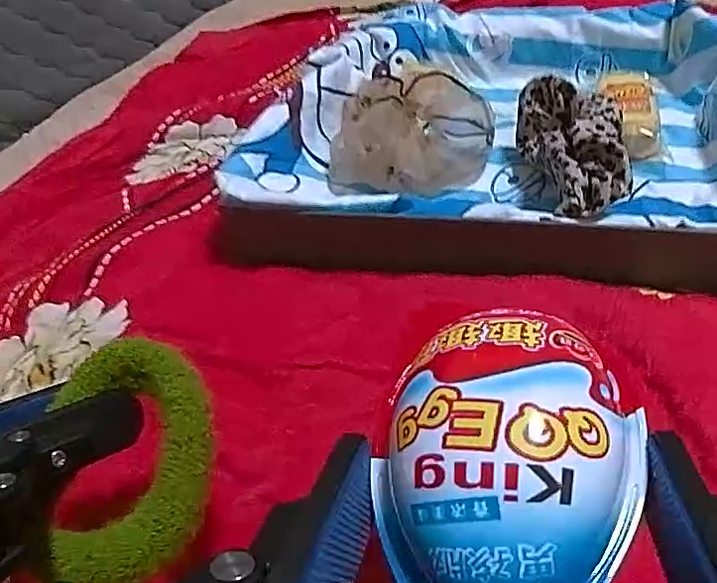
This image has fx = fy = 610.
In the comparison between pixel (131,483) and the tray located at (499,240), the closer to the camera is pixel (131,483).
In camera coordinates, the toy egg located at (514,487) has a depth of 0.09 m.
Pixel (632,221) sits 0.27 m from the camera.
